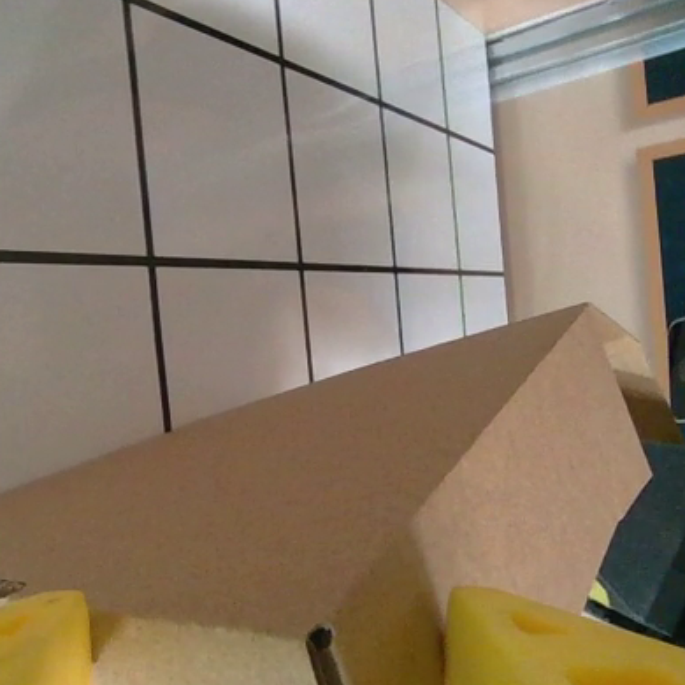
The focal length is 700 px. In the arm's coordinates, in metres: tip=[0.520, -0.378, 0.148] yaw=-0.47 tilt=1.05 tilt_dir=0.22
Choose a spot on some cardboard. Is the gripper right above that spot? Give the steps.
Cardboard: at (327, 508)
Going straight down, the gripper lands at: (261, 620)
Gap right in the picture ≈ 0.022 m
Gap up in the picture ≈ 0.014 m
Picture right, in the arm's axes = (cos(yaw), sin(yaw)) = (cos(-0.47), sin(-0.47)) = (0.892, -0.453)
Picture up, in the arm's axes = (-sin(yaw), cos(yaw)) = (0.453, 0.892)
Move = gap right × picture right + gap up × picture up = 0.022 × (0.892, -0.453) + 0.014 × (0.453, 0.892) = (0.026, 0.003) m
Target = tip + move = (0.520, -0.378) + (0.026, 0.003) = (0.546, -0.375) m
Distance to move = √(0.026² + 0.003²) = 0.026 m
Lined up (within 0.02 m)? 0.026 ≥ 0.02, so no
